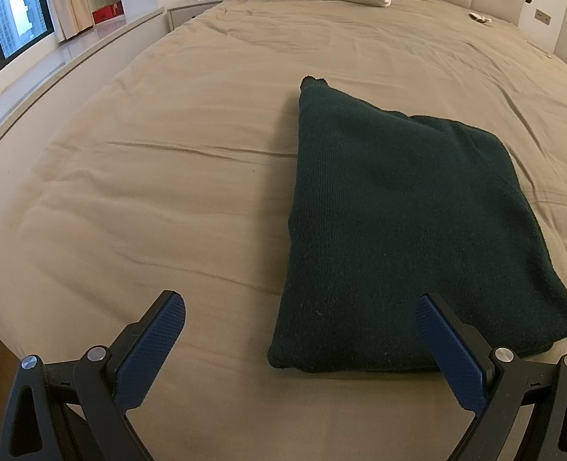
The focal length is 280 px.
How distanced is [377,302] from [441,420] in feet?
0.326

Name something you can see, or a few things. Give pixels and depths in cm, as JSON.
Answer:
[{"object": "dark green knitted garment", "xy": [404, 234], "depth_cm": 17.7}, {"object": "beige bed", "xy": [149, 202], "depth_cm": 24.6}]

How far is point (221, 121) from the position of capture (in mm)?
316

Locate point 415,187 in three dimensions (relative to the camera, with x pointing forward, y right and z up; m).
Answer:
(0.198, 0.100, 0.032)

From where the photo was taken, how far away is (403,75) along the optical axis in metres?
0.409

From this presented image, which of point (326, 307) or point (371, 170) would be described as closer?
point (326, 307)

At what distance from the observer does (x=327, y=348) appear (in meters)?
0.148

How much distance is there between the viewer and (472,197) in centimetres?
19.5

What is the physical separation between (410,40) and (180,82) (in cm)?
55.9

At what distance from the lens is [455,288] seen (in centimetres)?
15.8

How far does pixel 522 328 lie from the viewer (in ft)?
0.449

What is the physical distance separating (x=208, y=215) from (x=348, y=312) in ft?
0.466

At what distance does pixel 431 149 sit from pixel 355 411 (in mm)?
221

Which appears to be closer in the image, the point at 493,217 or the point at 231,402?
the point at 231,402

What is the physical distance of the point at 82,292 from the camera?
0.628ft

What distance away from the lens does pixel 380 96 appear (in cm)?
36.1

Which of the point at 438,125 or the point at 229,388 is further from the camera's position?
the point at 438,125

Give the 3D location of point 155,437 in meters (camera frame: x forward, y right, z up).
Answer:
(0.135, -0.086, -0.136)
